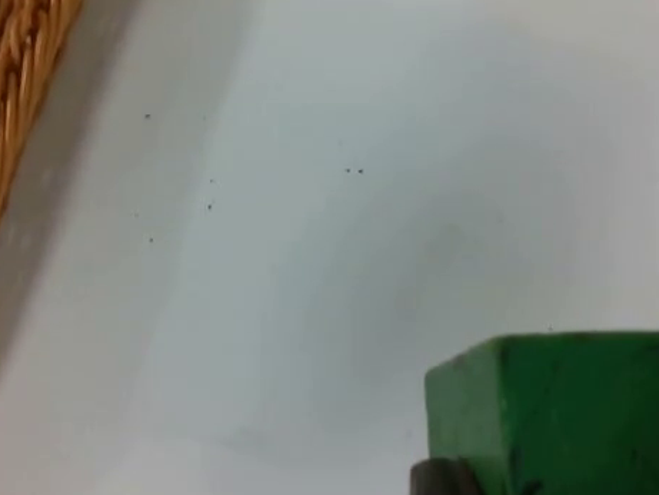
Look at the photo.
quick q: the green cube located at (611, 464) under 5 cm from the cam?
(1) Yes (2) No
2
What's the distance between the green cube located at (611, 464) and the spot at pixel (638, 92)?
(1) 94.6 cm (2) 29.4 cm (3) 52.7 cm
2
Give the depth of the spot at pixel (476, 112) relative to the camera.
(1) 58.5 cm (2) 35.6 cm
2
